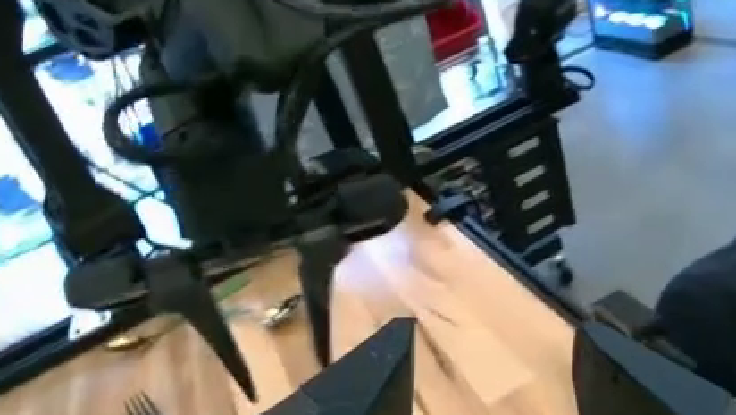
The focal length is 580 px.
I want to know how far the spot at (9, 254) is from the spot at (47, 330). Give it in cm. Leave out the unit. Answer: 293.7
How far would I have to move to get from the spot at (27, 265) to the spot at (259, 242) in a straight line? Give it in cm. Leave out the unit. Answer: 346.6
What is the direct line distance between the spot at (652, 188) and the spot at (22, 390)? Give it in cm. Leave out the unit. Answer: 181.1
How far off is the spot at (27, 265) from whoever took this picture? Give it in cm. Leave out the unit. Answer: 332.9
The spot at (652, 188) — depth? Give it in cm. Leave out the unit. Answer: 187.0
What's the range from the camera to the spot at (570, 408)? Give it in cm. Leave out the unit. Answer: 41.0
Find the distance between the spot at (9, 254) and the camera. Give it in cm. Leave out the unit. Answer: 335.0
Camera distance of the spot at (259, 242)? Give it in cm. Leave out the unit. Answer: 35.0
